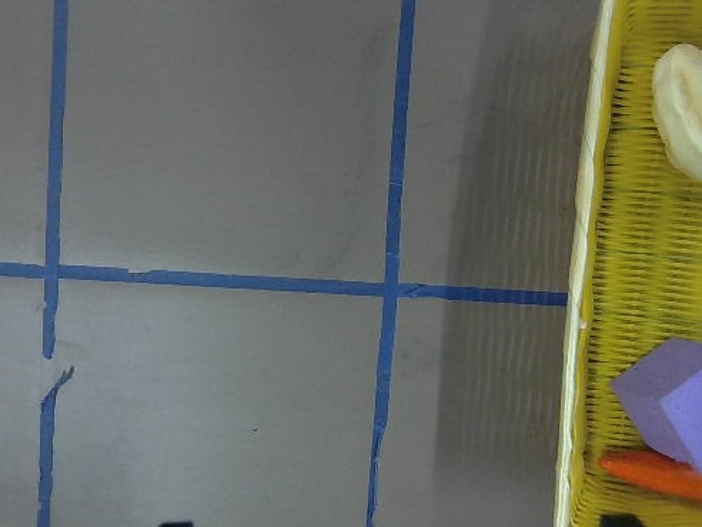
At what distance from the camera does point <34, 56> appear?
46.2 centimeters
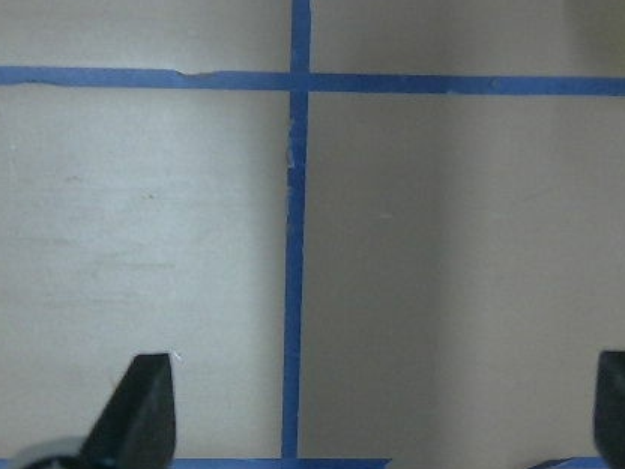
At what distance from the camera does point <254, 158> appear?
37.3 centimeters
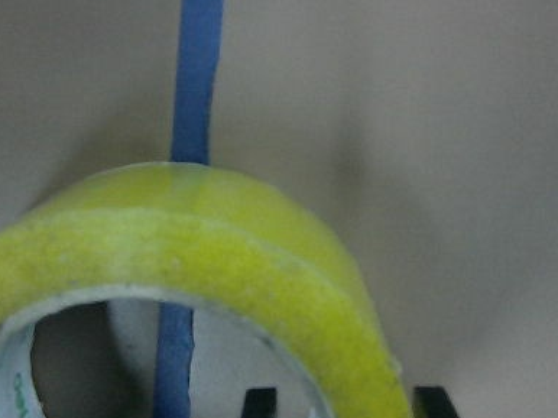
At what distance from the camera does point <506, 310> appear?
17.4 centimeters
